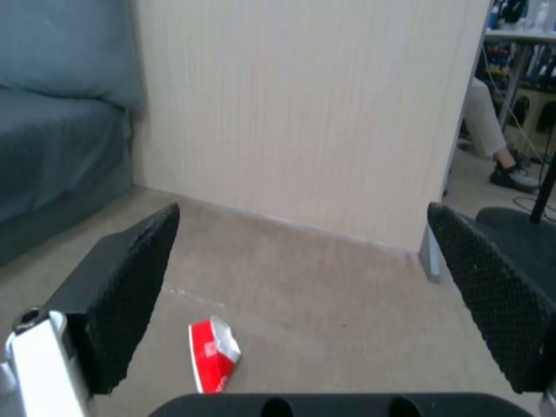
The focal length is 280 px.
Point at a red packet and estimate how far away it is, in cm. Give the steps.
Position in the image: (213, 354)
Opposite edges: (191, 358), (240, 351)
Size in the image = √((240 - 191)² + (358 - 351)²) = 49 px
Actual size ≈ 10.5 cm
Depth = focal length · actual size / size in the image = 280 · 10.5 / 49 = 60.0 cm
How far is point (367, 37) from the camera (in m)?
0.863
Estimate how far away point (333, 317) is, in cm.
77.9
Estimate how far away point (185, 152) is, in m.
1.151
